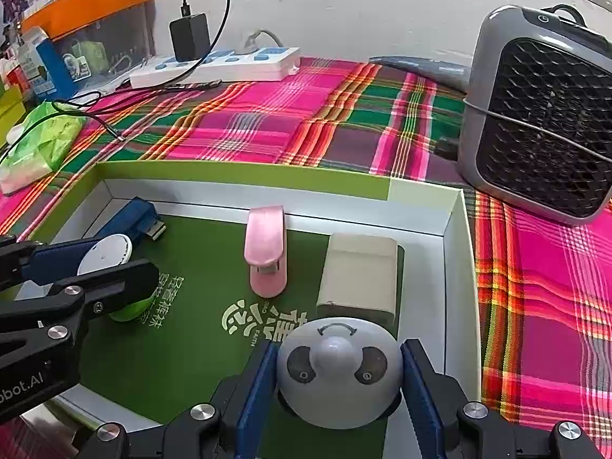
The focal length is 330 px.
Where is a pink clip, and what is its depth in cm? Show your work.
Position in the image: (267, 229)
Endpoints: (244, 252), (286, 251)
Size in pixels = sqrt((286 - 244)**2 + (252 - 251)**2) = 42 px
True size ~ 1.9 cm
Distance from the camera = focal length * true size / size in pixels = 330 * 1.9 / 42 = 14.9 cm
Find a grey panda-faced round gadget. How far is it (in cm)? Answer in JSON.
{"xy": [338, 366], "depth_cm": 10.3}
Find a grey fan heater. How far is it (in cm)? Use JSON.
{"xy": [555, 103], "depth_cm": 13.6}
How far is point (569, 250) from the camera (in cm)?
18.0
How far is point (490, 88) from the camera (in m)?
0.151
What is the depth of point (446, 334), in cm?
14.2
